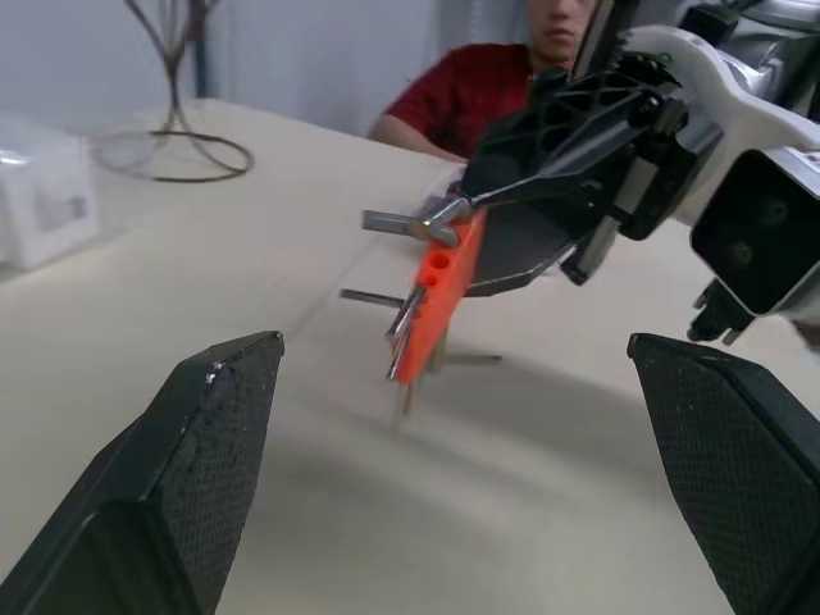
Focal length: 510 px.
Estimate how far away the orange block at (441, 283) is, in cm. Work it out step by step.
Actual size ≈ 3.8 cm
Edge pixels: (404, 383), (466, 220)
Size in the image = √((466 − 404)² + (383 − 220)²) = 174 px
Depth = focal length × actual size ÷ size in the image = 510 × 3.8 ÷ 174 = 11.1 cm
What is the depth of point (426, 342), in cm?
11.0
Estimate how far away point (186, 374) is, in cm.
7.2
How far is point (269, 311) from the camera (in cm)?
33.6
